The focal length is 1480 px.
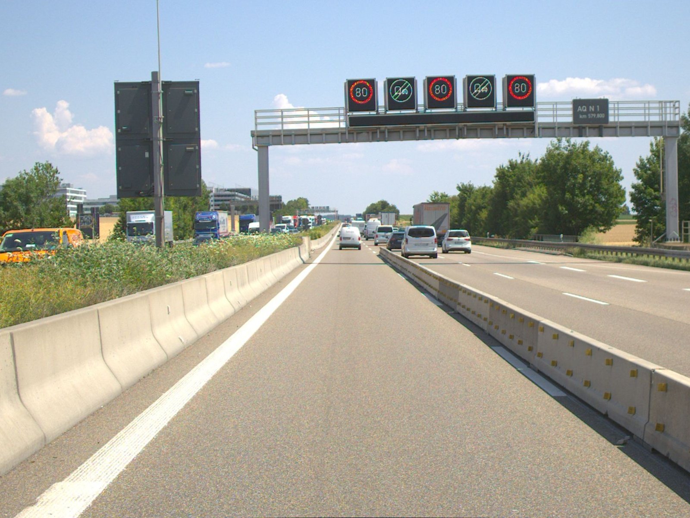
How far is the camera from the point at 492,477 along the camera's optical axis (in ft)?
30.6

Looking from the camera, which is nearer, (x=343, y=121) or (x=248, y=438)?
(x=248, y=438)

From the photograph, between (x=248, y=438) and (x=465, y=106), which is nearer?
(x=248, y=438)

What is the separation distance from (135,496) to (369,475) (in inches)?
61.6

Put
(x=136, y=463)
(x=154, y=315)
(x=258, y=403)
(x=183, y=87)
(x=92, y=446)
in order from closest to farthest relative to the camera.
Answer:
(x=136, y=463)
(x=92, y=446)
(x=258, y=403)
(x=154, y=315)
(x=183, y=87)

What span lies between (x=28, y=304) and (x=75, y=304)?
1.64 meters

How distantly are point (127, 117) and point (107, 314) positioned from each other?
18.3 meters

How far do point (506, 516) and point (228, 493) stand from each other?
169cm

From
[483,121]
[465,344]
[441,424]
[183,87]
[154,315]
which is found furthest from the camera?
[483,121]

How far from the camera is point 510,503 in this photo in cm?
847

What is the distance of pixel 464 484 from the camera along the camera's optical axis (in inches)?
357

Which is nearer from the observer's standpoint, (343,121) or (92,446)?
(92,446)

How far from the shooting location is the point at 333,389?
47.8ft

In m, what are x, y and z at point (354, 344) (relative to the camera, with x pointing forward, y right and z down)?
(20.17, 0.13, 1.16)

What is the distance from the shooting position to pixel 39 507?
27.2ft

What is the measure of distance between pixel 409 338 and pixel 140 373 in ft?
25.0

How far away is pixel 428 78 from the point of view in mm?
70576

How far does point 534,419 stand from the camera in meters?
12.2

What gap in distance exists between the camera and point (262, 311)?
1116 inches

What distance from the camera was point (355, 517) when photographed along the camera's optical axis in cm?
798

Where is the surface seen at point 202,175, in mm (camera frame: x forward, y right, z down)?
(31853, -3065, -1789)

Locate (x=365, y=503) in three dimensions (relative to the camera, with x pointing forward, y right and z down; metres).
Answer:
(8.41, 0.12, 1.38)

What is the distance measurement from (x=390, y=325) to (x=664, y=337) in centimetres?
468
